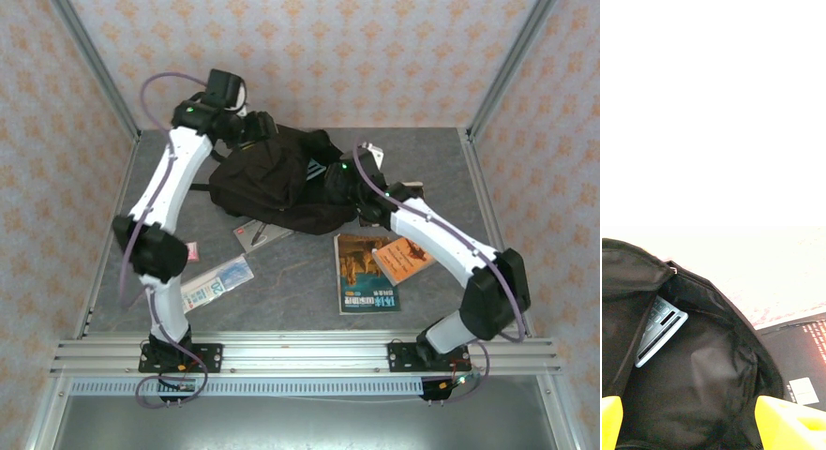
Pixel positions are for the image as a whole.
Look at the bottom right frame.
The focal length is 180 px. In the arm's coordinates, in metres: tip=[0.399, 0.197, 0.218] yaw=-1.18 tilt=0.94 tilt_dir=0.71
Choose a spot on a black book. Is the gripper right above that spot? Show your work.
Black book: pixel (802, 366)
Going straight down, the gripper lands at: (742, 412)
Offset right in the image ≈ 0.088 m
Offset up in the image ≈ 0.056 m
Image right, in the arm's axes = (cos(yaw), sin(yaw)) = (cos(-1.18), sin(-1.18)) = (0.381, -0.925)
Image up, in the arm's axes = (-sin(yaw), cos(yaw)) = (0.925, 0.381)
Move = offset right · image right + offset up · image up = 0.088 · (0.381, -0.925) + 0.056 · (0.925, 0.381) = (0.085, -0.060) m
New position = tip + move = (0.399, 0.197) + (0.085, -0.060) = (0.484, 0.137) m
Distance to move = √(0.085² + (-0.060)²) = 0.104 m
Lined up (within 0.02 m)? 0.104 ≥ 0.02, so no
